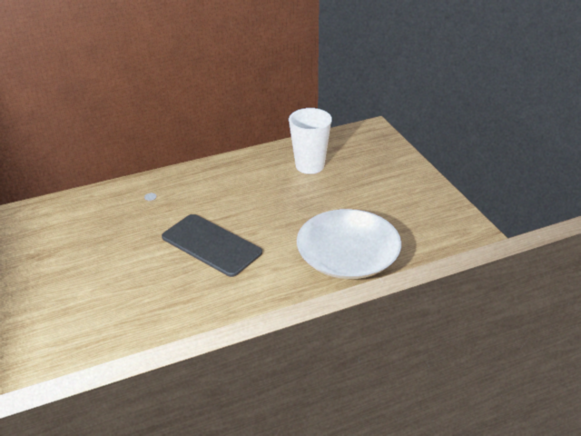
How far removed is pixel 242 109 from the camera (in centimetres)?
168.2

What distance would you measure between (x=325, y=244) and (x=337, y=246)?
0.018 metres

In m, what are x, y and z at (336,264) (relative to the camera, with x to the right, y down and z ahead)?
(0.068, 0.069, 1.082)

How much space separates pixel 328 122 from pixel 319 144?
0.149 ft

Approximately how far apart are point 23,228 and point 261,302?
425mm

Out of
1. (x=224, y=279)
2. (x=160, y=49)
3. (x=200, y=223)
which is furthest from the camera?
(x=160, y=49)

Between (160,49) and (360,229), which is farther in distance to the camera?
(160,49)

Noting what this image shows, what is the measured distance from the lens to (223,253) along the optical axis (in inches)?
43.27

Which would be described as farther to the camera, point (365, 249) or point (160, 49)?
point (160, 49)

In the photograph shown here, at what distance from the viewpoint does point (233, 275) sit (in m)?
1.067

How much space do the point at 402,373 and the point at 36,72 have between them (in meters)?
1.071

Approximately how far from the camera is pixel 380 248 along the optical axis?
3.620 ft

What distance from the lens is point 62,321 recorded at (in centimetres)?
100.5

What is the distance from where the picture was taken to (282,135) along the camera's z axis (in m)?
1.770

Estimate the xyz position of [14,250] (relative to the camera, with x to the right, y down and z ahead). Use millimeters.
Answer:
(-427, 50, 1125)

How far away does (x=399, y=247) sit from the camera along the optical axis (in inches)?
42.02

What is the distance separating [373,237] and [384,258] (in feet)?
0.168

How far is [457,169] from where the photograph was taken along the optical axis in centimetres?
252.0

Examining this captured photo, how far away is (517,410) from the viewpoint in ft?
2.642

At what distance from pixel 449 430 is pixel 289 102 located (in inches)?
42.77

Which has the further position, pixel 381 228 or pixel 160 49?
pixel 160 49

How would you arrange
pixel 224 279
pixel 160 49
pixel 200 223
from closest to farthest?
pixel 224 279 < pixel 200 223 < pixel 160 49

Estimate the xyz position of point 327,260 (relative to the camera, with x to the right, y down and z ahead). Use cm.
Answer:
(5.5, 6.3, 109.1)
